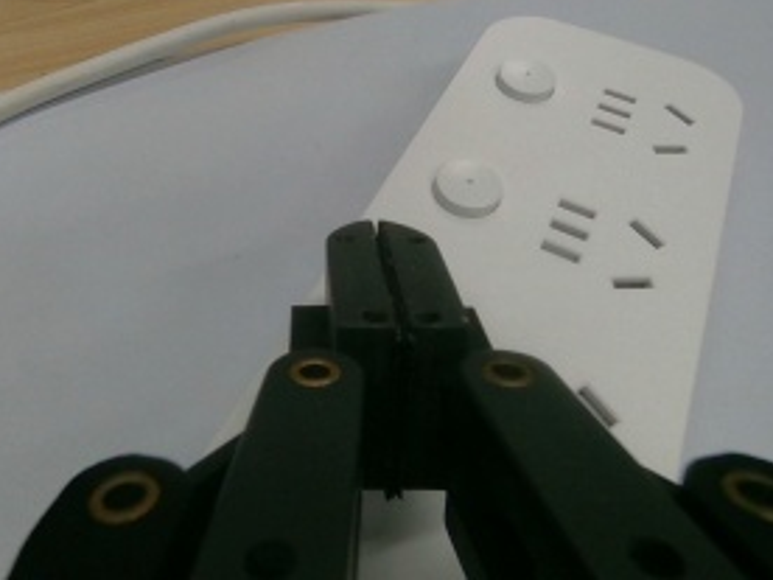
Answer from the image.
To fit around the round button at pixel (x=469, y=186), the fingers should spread 1.4cm.
